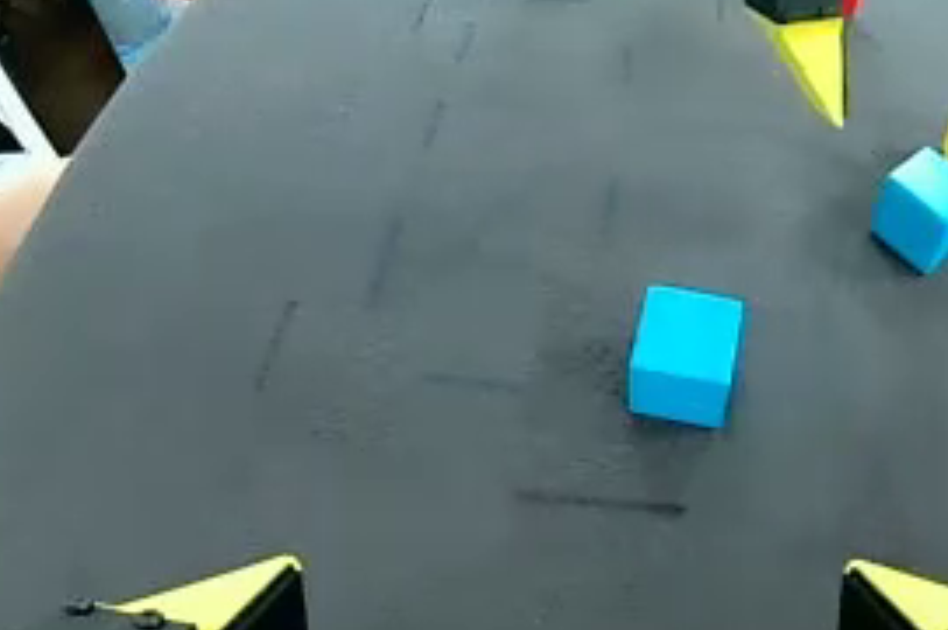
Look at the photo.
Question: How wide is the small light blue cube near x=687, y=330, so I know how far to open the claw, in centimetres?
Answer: 3.0 centimetres

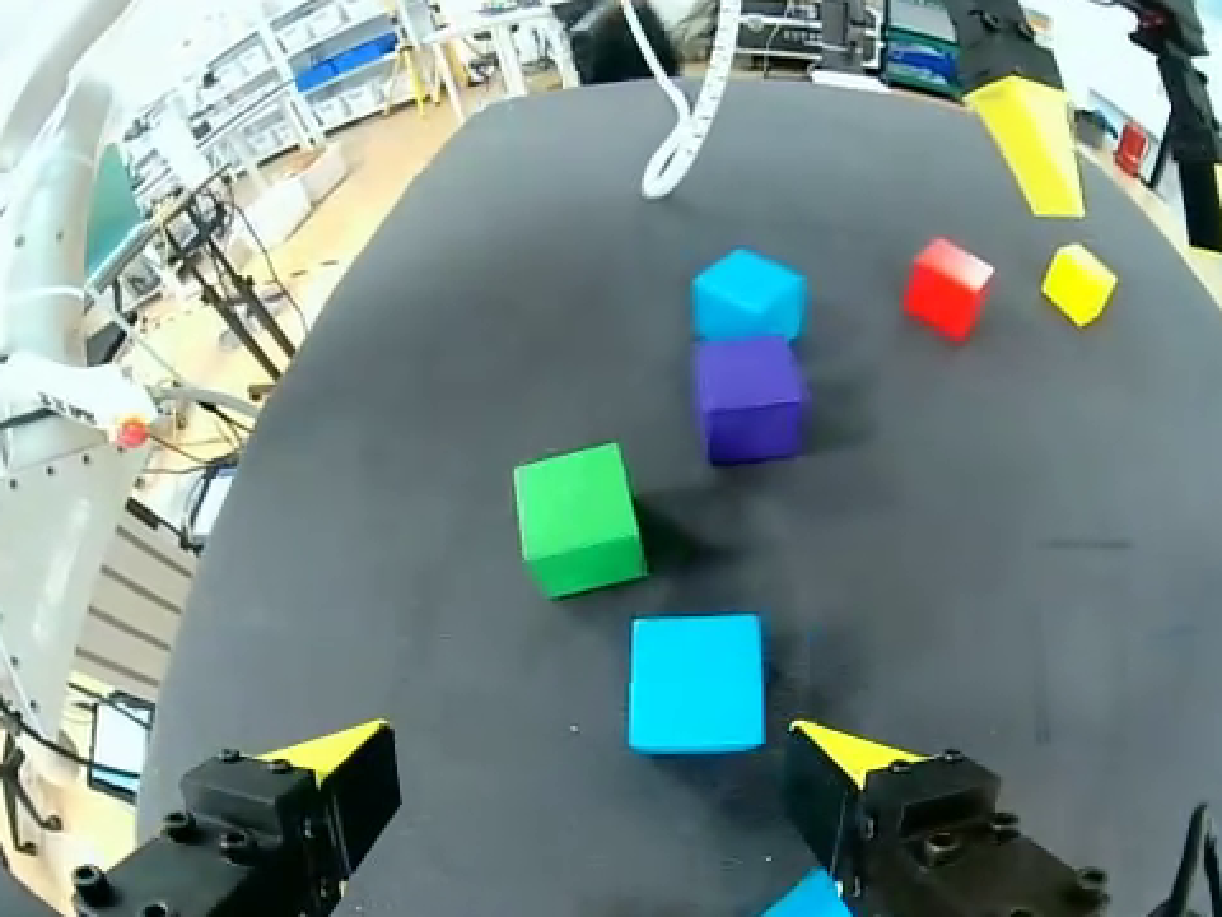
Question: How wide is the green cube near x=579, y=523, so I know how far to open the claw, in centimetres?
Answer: 3.0 centimetres

